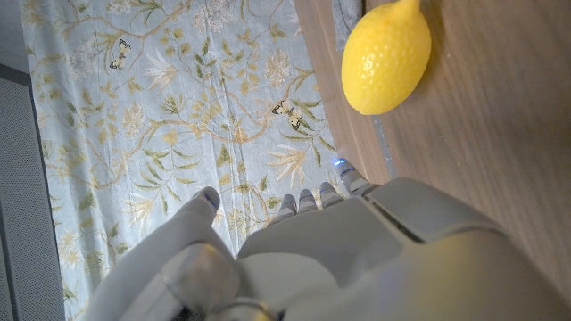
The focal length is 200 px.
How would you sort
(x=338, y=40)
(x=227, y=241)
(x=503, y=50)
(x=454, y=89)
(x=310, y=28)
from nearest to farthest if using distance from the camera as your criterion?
(x=503, y=50), (x=454, y=89), (x=338, y=40), (x=310, y=28), (x=227, y=241)

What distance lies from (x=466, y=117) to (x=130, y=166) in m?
0.69

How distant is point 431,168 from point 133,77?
73.1 centimetres

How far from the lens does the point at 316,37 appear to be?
0.42 meters

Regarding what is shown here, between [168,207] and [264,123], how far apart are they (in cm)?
33.6

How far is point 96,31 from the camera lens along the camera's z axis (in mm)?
599

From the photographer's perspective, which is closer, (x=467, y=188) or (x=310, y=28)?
(x=467, y=188)

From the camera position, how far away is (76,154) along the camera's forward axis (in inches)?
22.63

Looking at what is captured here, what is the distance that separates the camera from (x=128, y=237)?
545 millimetres

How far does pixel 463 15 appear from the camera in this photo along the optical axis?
110 millimetres

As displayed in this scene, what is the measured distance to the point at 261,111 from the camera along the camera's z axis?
1.758 feet

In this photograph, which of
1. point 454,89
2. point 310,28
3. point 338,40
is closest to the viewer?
point 454,89

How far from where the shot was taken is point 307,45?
517mm

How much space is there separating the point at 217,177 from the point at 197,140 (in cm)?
11.1

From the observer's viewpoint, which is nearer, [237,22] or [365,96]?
[365,96]

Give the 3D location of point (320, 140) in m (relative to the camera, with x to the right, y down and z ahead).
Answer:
(0.103, -0.060, 0.518)

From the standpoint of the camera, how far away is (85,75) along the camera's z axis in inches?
23.28

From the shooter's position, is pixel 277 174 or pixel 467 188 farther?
pixel 277 174

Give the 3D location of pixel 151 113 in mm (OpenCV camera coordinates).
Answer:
(-369, -135, 565)

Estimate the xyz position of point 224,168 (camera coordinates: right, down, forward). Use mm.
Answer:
(-153, 9, 535)

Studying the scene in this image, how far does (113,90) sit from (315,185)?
633mm

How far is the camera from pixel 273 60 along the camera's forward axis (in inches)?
21.34

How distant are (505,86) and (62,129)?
2.954 feet
